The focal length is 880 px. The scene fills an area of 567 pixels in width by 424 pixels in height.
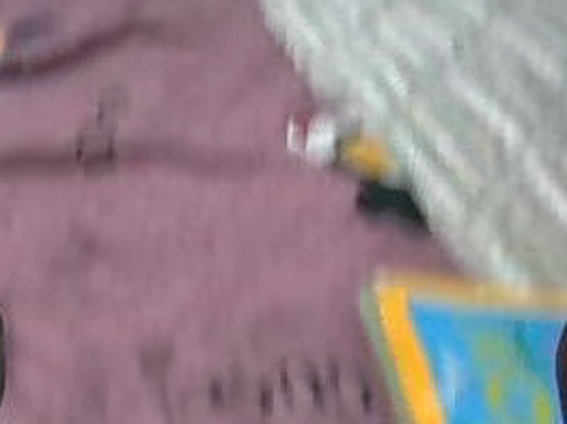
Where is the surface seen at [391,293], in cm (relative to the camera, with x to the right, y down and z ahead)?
(5.1, 4.0, 42.7)

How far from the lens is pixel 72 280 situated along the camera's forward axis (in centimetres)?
46.3

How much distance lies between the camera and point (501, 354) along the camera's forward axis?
410 mm

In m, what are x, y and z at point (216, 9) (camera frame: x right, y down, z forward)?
(-0.054, -0.160, 0.715)

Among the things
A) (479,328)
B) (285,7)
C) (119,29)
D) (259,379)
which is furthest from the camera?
(285,7)

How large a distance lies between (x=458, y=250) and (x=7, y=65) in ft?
1.203

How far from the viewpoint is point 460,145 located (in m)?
0.620

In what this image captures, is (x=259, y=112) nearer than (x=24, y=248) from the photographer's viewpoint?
No

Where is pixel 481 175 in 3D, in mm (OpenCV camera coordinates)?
(129, -23, 589)

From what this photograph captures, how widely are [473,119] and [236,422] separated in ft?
1.258

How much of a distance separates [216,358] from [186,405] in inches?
1.50

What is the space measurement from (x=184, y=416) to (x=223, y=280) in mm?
143

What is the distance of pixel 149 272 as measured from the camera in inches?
18.77

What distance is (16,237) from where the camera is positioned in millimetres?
492

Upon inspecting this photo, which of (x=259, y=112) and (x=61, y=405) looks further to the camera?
(x=259, y=112)

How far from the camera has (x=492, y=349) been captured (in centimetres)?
41.1

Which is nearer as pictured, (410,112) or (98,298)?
(98,298)

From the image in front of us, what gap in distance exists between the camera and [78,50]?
67.4 cm

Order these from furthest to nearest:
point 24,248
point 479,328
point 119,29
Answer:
point 119,29 → point 24,248 → point 479,328

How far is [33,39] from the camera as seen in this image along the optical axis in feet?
2.271

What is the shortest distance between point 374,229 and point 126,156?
164 millimetres

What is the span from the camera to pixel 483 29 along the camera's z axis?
2.537 feet

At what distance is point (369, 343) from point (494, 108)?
0.314 metres
